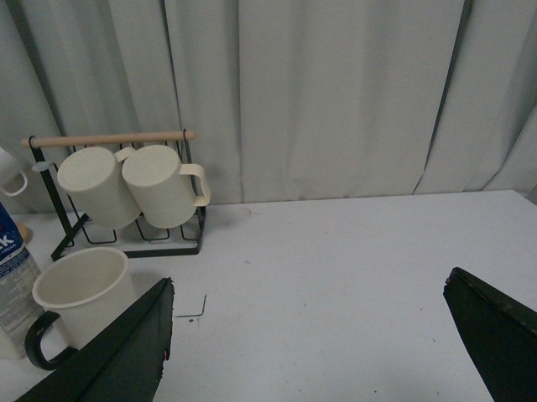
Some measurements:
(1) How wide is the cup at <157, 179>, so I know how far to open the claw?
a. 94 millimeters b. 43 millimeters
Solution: a
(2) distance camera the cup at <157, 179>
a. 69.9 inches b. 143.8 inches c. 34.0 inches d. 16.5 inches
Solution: d
